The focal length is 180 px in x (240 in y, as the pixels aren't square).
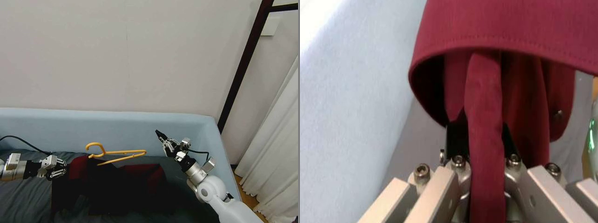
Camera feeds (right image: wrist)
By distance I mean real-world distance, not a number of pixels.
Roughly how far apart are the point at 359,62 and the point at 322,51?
9.5cm

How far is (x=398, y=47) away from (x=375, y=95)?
6.63 inches

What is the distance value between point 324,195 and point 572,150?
64.5 cm

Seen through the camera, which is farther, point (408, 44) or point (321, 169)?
point (408, 44)

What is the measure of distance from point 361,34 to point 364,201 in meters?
0.391

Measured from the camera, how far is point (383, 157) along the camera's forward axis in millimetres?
636

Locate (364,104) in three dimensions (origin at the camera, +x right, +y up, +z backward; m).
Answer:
(-0.264, 0.016, -0.573)

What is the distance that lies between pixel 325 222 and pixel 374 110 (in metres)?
0.267

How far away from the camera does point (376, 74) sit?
1.984ft

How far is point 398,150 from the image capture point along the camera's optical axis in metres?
0.663

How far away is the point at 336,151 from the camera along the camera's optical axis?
0.506m

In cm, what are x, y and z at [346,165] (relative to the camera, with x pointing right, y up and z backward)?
(-29.8, -11.9, -52.7)

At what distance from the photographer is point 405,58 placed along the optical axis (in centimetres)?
71.2

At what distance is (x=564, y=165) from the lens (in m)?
0.420

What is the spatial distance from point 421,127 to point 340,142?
26.4 centimetres

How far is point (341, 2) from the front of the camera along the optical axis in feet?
1.717

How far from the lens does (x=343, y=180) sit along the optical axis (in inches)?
20.48

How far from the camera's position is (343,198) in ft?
1.713

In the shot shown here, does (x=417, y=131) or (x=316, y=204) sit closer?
(x=316, y=204)

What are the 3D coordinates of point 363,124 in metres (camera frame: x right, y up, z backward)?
(-0.267, -0.032, -0.570)

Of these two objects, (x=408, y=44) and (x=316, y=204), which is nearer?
(x=316, y=204)
